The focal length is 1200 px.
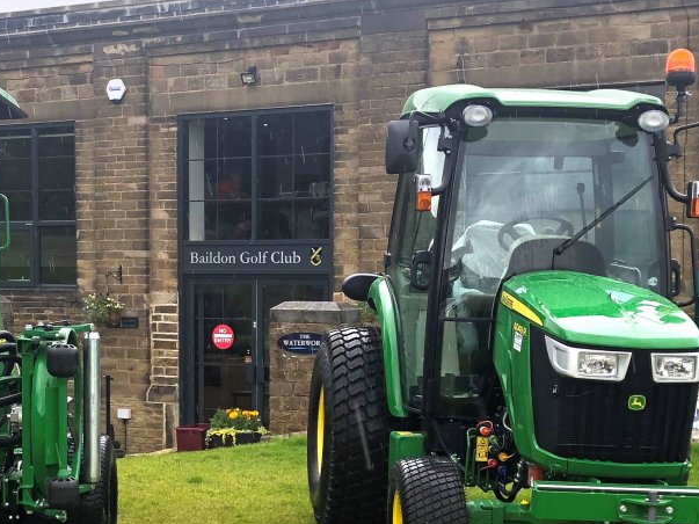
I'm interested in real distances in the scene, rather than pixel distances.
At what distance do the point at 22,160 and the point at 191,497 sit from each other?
10.0 meters

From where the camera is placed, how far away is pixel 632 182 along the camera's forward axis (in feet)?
21.0

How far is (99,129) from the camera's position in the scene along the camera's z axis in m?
16.8

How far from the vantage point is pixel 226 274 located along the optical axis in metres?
16.3

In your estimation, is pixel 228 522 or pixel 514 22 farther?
pixel 514 22

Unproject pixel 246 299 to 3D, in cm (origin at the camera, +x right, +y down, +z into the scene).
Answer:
(-140, 51, 1629)

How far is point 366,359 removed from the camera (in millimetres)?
6868

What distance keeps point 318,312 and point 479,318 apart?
6422mm

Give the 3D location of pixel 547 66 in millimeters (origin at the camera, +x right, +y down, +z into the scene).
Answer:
(2298, -2273, 14705)

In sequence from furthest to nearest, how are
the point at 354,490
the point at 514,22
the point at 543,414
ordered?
the point at 514,22 > the point at 354,490 > the point at 543,414

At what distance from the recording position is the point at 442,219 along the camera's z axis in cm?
615

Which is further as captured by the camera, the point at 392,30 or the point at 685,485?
the point at 392,30

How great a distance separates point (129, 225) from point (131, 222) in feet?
0.20

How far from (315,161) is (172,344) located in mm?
3207

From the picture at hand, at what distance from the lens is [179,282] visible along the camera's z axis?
16425 millimetres

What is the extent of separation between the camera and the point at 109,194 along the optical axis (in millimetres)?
16700

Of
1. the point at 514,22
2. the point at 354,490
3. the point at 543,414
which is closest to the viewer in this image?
the point at 543,414

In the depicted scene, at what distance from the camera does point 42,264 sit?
17.2 m

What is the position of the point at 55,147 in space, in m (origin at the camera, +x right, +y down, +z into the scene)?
(-4.24, -1.66, 17.15)

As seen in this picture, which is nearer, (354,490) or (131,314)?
(354,490)

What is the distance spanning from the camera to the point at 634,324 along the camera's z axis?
17.7ft

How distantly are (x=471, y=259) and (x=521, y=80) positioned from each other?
356 inches

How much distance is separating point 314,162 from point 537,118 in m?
9.65
